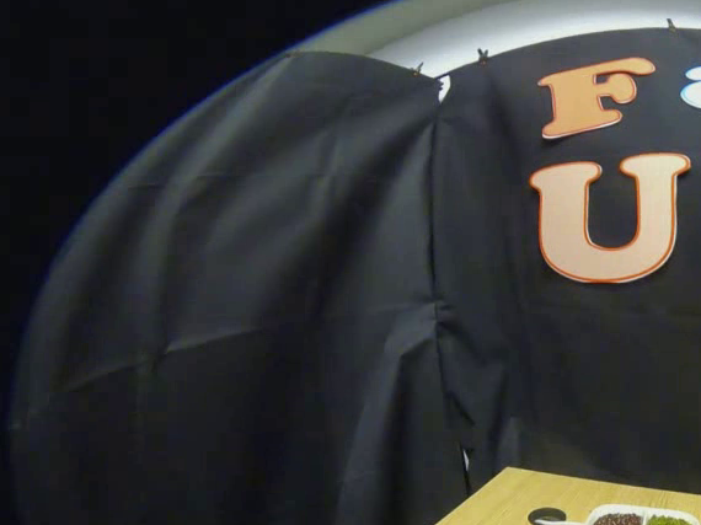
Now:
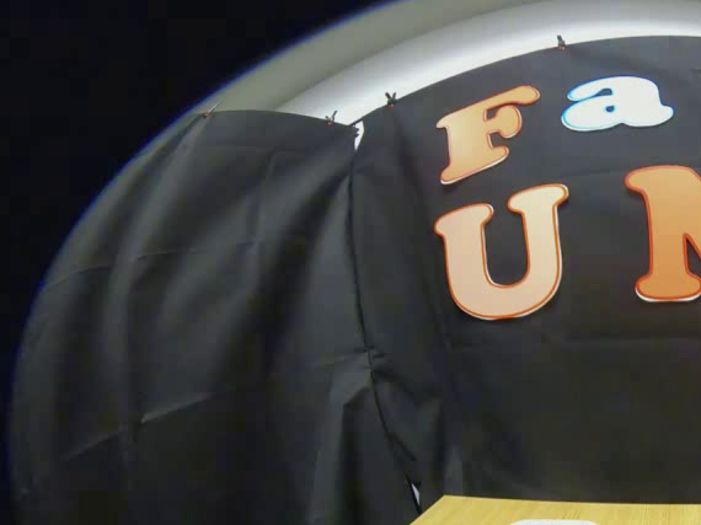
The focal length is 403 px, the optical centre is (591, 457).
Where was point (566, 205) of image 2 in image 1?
[686, 177]
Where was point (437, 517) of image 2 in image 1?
[502, 490]
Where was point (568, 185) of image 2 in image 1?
[690, 156]
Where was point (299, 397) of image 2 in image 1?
[353, 342]
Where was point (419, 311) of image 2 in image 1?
[496, 267]
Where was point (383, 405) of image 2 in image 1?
[445, 360]
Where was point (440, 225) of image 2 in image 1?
[537, 179]
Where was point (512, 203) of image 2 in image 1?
[625, 165]
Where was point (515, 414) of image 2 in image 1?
[597, 388]
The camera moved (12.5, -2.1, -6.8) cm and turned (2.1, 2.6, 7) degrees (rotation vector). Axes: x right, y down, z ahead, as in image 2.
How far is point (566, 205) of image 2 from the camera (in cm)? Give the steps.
Match in image 1: (686, 177)
Lens distortion: too large to triangulate
Estimated depth ≈ 64.5 cm
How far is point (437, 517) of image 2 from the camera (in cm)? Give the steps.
Match in image 1: (502, 490)
Lens distortion: too large to triangulate
Estimated depth ≈ 72.8 cm
